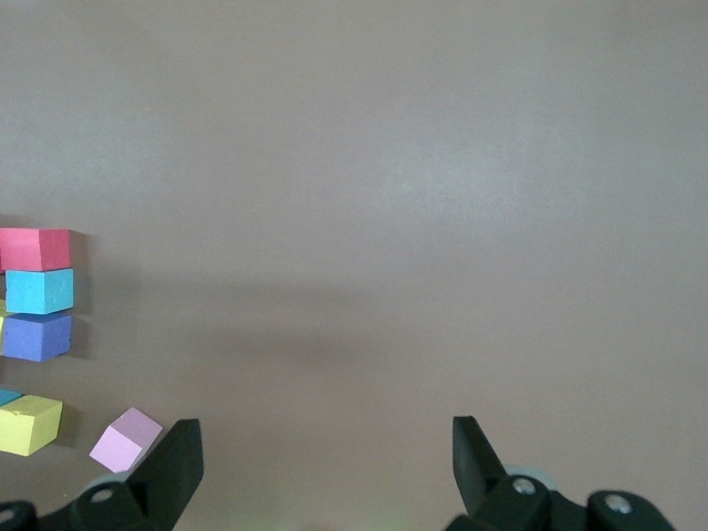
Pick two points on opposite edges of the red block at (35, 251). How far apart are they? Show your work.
True span ≈ 5.8 cm
Opposite edges: (35, 229), (35, 270)
Apparent span = 270 − 229 = 41 px
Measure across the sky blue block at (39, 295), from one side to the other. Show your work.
True span ≈ 6.1 cm
Opposite edges: (39, 272), (39, 314)
Apparent span = 314 − 272 = 42 px
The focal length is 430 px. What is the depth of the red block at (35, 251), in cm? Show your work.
Distance = focal length × true span / apparent span = 430 × 5.8 / 41 = 60.8 cm
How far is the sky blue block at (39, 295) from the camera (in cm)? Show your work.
Distance = focal length × true span / apparent span = 430 × 6.1 / 42 = 62.5 cm
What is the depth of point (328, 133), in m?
0.621
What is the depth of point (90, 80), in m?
0.631
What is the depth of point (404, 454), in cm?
66.6
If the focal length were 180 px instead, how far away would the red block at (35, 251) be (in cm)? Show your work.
Distance = focal length × true span / apparent span = 180 × 5.8 / 41 = 25.5 cm
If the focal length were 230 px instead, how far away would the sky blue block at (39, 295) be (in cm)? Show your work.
Distance = focal length × true span / apparent span = 230 × 6.1 / 42 = 33.4 cm
